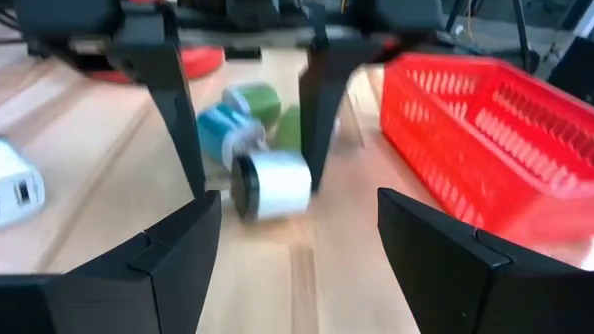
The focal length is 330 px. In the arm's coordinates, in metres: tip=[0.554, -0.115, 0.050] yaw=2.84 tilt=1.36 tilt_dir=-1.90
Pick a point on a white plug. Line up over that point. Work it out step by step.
White plug: pixel (0, 188)
Spot straight below the gripper: (286, 301)
Gap right in the picture ≈ -0.128 m
Gap up in the picture ≈ 0.027 m
Picture right, in the arm's axes = (cos(yaw), sin(yaw)) = (cos(2.84), sin(2.84)) = (-0.955, 0.297)
Picture up, in the arm's axes = (-sin(yaw), cos(yaw)) = (-0.297, -0.955)
Move = gap right * picture right + gap up * picture up = -0.128 * (-0.955, 0.297) + 0.027 * (-0.297, -0.955) = (0.114, -0.064) m
Goal = tip + move = (0.554, -0.115) + (0.114, -0.064) = (0.668, -0.179) m
Length of the move = sqrt(0.114^2 + (-0.064)^2) = 0.131 m
Lined up already (within 0.02 m)? 0.131 >= 0.02, so no
